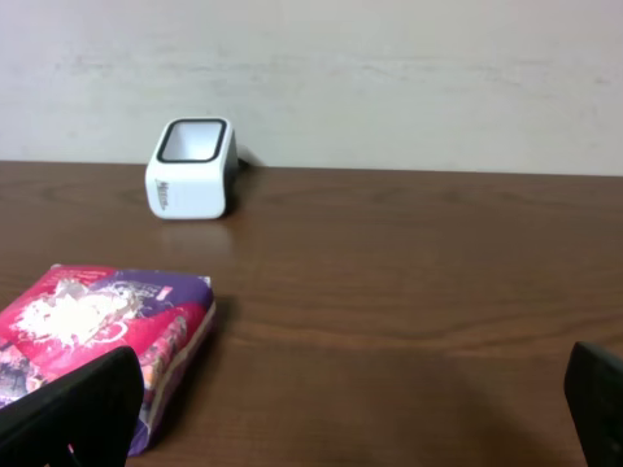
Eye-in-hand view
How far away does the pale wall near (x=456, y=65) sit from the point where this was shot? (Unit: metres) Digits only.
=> 0.500
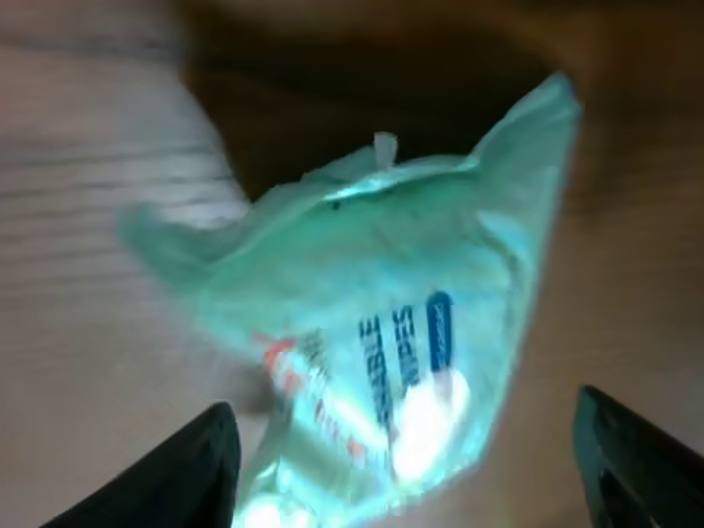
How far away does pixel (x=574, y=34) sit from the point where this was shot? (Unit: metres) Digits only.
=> 0.081
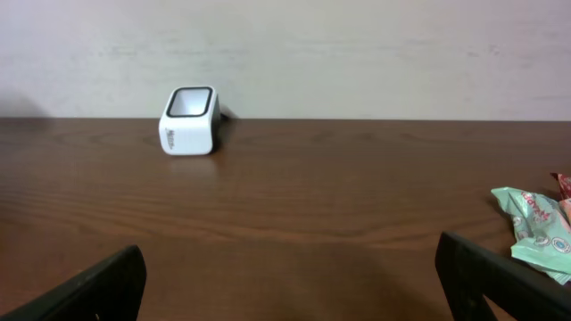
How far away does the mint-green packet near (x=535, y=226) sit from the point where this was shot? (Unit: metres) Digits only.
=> 0.293
